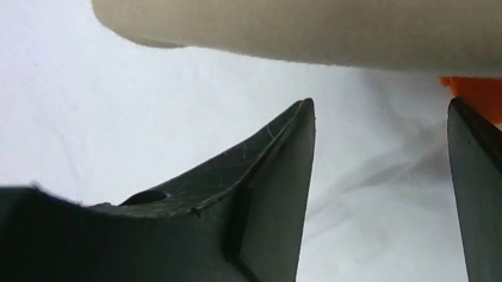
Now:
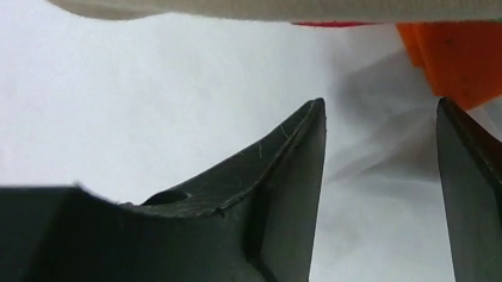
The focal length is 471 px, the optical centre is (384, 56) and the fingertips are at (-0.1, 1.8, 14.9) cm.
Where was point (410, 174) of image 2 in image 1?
[437, 182]
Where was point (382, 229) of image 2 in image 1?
[410, 233]
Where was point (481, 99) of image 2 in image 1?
out of view
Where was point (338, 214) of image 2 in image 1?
[370, 218]
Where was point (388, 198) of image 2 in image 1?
[416, 204]
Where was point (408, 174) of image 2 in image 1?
[435, 182]
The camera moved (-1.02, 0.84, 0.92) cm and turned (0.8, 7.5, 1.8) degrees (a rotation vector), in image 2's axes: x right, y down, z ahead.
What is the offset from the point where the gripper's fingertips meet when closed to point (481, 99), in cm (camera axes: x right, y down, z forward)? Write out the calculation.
Match in image 1: out of view, so can't triangulate
Depth ≈ 13.7 cm
Right of the camera = (x - centre x) * depth / focal length = (481 - 384) * 13.7 / 471 = 2.8 cm
Down from the camera = (y - centre y) * depth / focal length = (99 - 56) * 13.7 / 471 = 1.3 cm
From the fingertips = (right, down, depth) - fingertips = (2.8, 1.3, 13.7) - (-0.1, 1.8, 14.9) = (2.9, -0.5, -1.2) cm
If I closed now, would that point be between the fingertips? maybe
